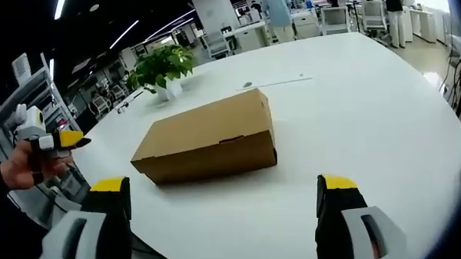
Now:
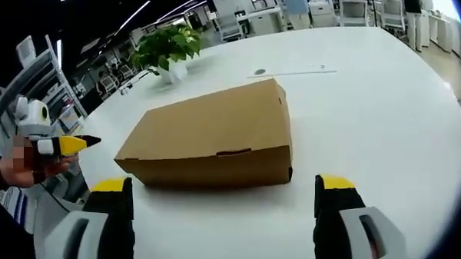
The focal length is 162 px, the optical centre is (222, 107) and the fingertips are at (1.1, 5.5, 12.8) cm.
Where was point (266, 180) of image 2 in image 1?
[258, 163]
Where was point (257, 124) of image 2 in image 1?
[247, 121]
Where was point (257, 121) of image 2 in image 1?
[247, 119]
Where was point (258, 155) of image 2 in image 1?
[249, 141]
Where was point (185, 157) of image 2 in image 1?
[193, 149]
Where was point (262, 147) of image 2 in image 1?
[251, 133]
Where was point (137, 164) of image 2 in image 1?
[151, 162]
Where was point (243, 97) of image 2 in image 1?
[235, 104]
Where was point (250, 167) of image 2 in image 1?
[243, 153]
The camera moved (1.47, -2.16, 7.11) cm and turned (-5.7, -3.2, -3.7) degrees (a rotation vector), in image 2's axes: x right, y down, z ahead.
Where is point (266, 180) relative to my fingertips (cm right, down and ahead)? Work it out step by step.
Same point in image 1: (258, 163)
Lens distortion: too large to triangulate
Estimated depth ≈ 20.2 cm
Right of the camera ≈ 6.0 cm
Down from the camera ≈ 10.0 cm
Offset = (right, down, depth) − fingertips = (6.0, 10.0, 20.2) − (1.1, 5.5, 12.8) = (4.9, 4.5, 7.4) cm
Between the fingers? no
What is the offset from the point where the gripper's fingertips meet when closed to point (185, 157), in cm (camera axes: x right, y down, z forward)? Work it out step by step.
Same point in image 1: (193, 149)
Lens distortion: small
Corrected for the turn = (193, 149) rotated by (5.7, 3.2, 3.7) degrees = (201, 130)
Shift in y = 130 − 157 = -27 px
Pixels from centre = 130 − 107 = 23 px
Depth = (focal length × move down − pixels from centre × move ahead) / shift = (162 × (-2.16) − 23 × 7.11) / (-27) = (-349.92 − 163.53) / (-27) = -513.45 / (-27) = 19.0 cm
Right of the camera ≈ -4.6 cm
Down from the camera ≈ 6.2 cm
Offset = (right, down, depth) − fingertips = (-4.6, 6.2, 19.0) − (1.1, 5.5, 12.8) = (-5.7, 0.7, 6.2) cm
Between the fingers? no
